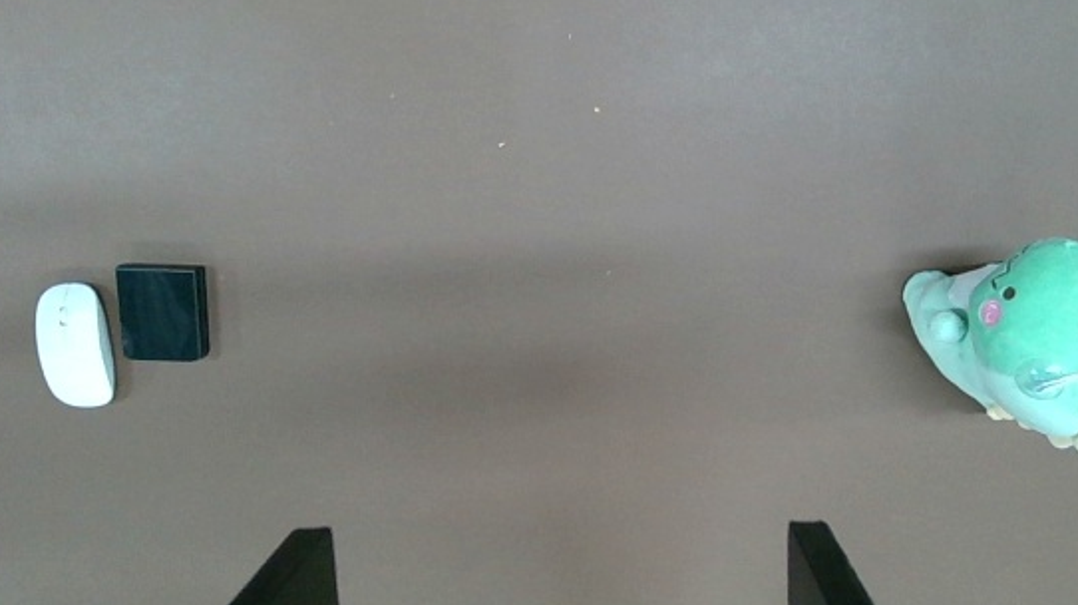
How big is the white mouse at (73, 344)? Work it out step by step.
Physical size ≈ 11.3 cm
Edge pixels: (64, 283), (83, 407)
Size in pixels = √((83 − 64)² + (407 − 283)²) = 125 px
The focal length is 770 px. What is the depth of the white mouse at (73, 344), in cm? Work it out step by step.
Distance = focal length × physical size / size in pixels = 770 × 11.3 / 125 = 69.6 cm
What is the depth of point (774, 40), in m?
0.601
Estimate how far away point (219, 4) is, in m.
0.629
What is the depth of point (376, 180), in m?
0.644
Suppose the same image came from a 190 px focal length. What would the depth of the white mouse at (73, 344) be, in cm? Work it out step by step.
Distance = focal length × physical size / size in pixels = 190 × 11.3 / 125 = 17.2 cm
